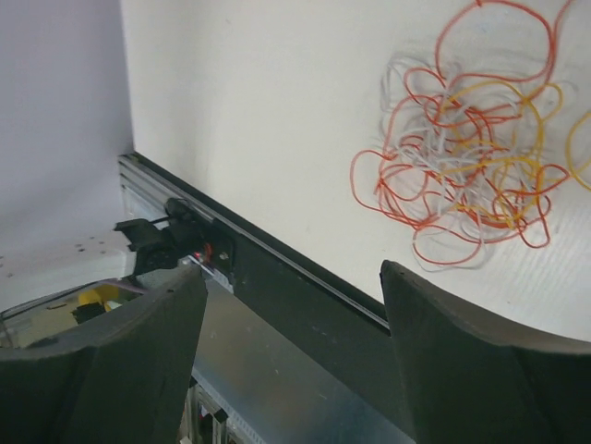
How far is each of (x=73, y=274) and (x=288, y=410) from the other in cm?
43.3

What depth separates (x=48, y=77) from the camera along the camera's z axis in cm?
64.8

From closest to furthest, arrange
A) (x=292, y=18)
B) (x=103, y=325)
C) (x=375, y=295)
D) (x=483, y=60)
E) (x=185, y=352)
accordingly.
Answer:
(x=103, y=325)
(x=185, y=352)
(x=483, y=60)
(x=292, y=18)
(x=375, y=295)

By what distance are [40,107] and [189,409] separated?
30.95 inches

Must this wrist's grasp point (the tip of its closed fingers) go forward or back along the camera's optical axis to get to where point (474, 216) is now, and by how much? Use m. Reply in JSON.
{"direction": "forward", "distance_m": 0.185}

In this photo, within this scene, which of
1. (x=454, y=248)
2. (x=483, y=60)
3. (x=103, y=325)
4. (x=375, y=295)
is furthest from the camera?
(x=375, y=295)

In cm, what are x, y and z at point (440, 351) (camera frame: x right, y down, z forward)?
(3.6, 3.1, 8.9)

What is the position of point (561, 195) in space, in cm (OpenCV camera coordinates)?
(21.2, -2.5, 28.5)

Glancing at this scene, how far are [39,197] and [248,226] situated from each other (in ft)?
1.553

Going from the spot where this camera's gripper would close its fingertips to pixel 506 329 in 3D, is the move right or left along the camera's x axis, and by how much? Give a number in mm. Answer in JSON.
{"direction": "right", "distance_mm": 47}

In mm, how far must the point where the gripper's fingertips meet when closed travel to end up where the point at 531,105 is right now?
253

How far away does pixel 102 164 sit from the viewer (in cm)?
79.2

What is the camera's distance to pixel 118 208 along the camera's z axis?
868mm

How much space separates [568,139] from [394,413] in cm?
38.3

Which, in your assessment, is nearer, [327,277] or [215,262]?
[327,277]

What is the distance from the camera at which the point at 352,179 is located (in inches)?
16.28

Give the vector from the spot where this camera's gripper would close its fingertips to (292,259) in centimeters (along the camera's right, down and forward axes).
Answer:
(-0.5, 3.0, 38.2)

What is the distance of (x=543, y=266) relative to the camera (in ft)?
1.015

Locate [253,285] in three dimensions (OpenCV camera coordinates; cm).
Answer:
(-7.3, 9.8, 60.5)

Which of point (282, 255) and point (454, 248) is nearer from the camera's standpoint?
point (454, 248)

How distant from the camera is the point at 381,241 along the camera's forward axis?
0.414 meters

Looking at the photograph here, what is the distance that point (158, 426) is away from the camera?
0.097 meters

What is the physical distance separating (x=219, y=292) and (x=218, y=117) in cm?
33.3

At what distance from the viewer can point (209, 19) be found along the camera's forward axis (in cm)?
48.7

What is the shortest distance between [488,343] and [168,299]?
82 mm

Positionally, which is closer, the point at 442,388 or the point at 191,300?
the point at 442,388

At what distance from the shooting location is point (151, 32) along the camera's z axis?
0.583 metres
